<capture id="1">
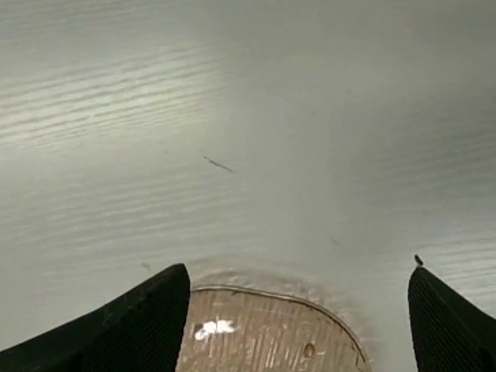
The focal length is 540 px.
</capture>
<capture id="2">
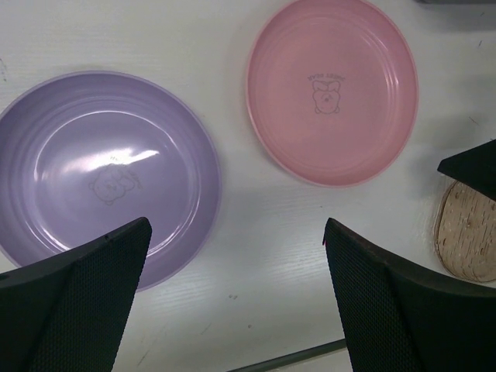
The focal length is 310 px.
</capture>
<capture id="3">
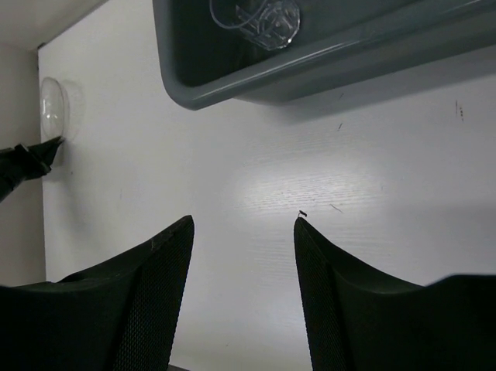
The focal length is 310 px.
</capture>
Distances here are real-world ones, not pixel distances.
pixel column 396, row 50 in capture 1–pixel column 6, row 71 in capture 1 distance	20 cm
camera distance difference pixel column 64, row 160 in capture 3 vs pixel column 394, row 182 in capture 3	37 cm
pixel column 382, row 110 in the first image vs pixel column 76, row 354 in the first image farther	pixel column 382, row 110 in the first image
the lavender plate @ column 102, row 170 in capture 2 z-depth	28 cm
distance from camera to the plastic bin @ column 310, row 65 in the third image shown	23 cm
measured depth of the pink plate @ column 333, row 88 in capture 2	34 cm
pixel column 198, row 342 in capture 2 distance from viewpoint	32 cm
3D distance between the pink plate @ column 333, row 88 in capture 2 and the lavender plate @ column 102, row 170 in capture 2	26 cm
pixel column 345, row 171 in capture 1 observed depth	29 cm
